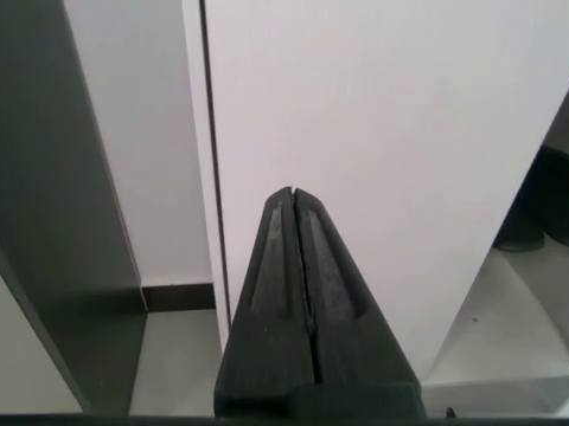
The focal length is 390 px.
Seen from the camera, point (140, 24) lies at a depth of 0.46 m.
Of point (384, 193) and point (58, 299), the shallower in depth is point (384, 193).
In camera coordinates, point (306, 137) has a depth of 0.27 m.
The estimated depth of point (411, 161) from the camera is 0.29 m.
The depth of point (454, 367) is 0.55 m.
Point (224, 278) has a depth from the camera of 0.34 m.
